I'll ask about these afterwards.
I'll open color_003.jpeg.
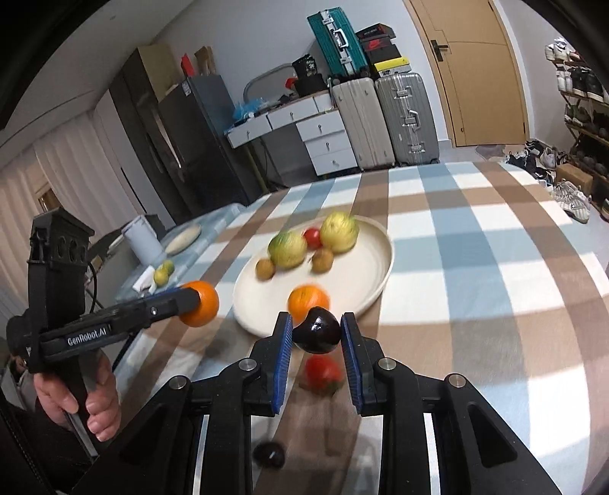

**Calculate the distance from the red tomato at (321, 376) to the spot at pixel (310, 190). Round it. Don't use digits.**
forty-six centimetres

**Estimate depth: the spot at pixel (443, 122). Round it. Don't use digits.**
one hundred sixty-two centimetres

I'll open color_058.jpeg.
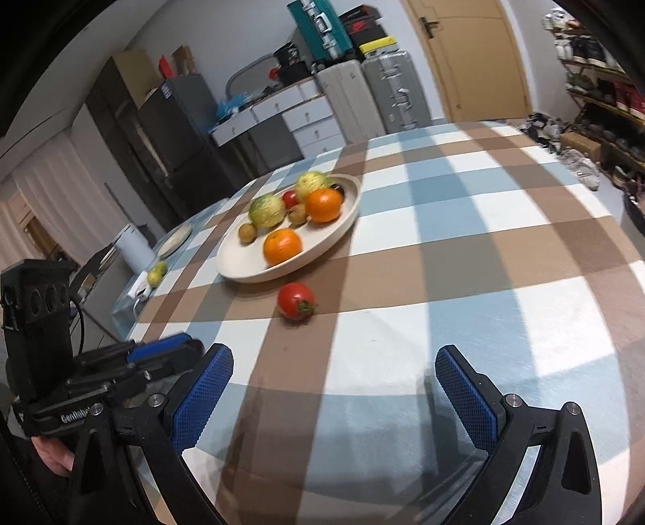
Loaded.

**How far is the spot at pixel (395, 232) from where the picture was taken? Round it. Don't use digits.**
twenty-three centimetres

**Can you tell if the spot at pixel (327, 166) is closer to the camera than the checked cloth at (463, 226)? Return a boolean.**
false

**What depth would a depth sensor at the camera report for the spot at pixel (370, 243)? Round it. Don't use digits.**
twenty-three centimetres

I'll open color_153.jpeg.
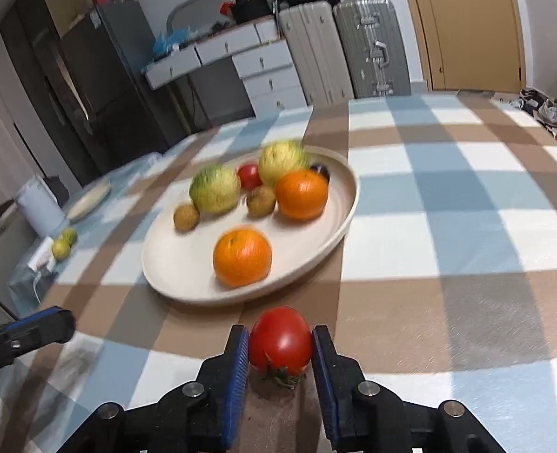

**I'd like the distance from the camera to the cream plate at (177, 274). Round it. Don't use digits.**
twenty-three centimetres

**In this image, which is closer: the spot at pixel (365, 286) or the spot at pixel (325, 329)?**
the spot at pixel (325, 329)

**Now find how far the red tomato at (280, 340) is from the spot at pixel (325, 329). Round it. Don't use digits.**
two centimetres

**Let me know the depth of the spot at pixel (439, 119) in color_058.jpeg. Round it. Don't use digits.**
one hundred seventy-four centimetres

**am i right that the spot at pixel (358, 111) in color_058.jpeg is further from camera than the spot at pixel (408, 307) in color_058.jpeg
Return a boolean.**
true

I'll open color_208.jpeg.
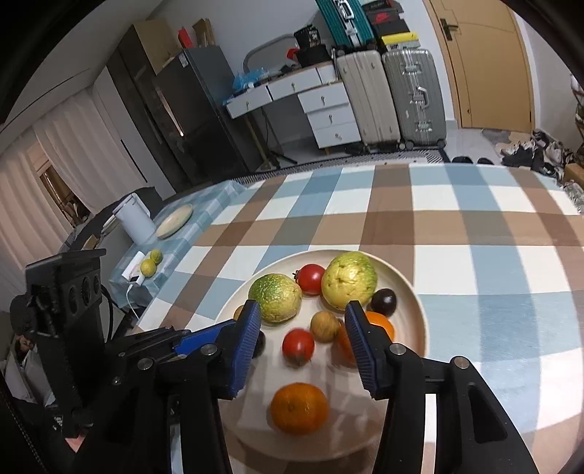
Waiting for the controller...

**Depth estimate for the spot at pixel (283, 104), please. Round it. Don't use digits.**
one hundred eighty-one centimetres

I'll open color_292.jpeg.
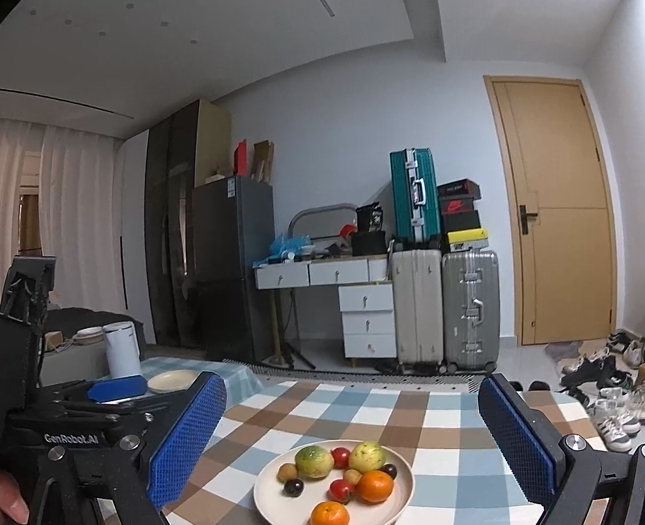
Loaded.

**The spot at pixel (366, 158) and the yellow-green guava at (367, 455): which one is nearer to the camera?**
the yellow-green guava at (367, 455)

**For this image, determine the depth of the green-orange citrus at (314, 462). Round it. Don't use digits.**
thirty-three centimetres

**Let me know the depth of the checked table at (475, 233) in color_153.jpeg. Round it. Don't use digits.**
seventeen centimetres

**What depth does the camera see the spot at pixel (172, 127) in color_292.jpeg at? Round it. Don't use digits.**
two hundred sixty centimetres

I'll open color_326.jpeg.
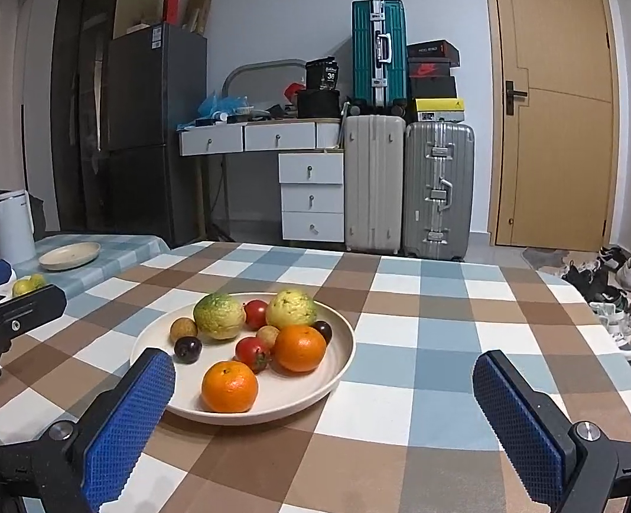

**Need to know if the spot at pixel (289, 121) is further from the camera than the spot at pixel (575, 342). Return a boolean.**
true

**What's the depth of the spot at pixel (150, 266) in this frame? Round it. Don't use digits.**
fifty-seven centimetres

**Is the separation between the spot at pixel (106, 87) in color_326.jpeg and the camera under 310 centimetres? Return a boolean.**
true

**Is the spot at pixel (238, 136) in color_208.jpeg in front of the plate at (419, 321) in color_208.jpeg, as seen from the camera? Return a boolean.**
false

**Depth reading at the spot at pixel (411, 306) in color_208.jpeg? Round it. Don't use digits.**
sixteen centimetres

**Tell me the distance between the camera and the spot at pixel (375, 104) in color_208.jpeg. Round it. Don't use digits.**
one hundred twenty-two centimetres

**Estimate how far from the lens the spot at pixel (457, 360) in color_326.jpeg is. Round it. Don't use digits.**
thirty-one centimetres

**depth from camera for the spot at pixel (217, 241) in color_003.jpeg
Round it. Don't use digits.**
fifty-one centimetres

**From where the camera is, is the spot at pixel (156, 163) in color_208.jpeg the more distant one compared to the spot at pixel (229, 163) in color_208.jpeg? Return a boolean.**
true

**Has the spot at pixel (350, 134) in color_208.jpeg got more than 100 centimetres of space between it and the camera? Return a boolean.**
true

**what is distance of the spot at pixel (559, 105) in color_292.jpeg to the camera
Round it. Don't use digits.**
one hundred seventy-four centimetres

